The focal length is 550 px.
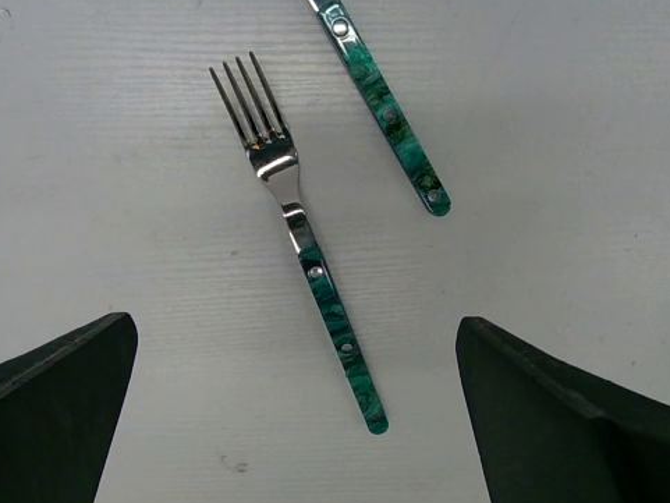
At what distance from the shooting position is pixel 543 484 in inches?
3.64

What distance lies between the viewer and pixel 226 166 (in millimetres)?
273

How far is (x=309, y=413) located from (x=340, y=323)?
0.060 metres

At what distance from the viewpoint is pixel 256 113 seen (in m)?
0.267

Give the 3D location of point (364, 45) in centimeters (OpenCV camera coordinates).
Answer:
(1.3, -9.6, 25.6)

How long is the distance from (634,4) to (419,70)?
10.5 centimetres

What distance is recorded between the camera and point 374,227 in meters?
0.283

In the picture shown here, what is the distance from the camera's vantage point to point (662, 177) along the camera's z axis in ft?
0.929

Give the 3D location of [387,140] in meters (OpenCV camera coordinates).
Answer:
(0.026, -0.054, 0.267)

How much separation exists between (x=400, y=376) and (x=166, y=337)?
131mm

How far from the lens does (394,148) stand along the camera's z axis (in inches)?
10.54

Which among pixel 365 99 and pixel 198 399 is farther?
pixel 198 399

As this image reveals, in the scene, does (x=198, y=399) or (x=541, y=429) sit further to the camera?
(x=198, y=399)

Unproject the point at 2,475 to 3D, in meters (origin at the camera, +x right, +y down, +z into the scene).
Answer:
(-0.055, 0.037, 0.087)

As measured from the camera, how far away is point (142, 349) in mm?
294

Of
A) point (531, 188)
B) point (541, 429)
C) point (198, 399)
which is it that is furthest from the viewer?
point (198, 399)

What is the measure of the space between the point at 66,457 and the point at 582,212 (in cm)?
26.3

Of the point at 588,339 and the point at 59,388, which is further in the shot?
the point at 588,339

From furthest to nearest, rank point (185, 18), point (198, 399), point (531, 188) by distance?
point (198, 399)
point (531, 188)
point (185, 18)

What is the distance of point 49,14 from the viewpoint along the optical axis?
0.253 metres

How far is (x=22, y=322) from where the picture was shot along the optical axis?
0.288m

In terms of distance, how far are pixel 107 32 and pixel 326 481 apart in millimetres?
268
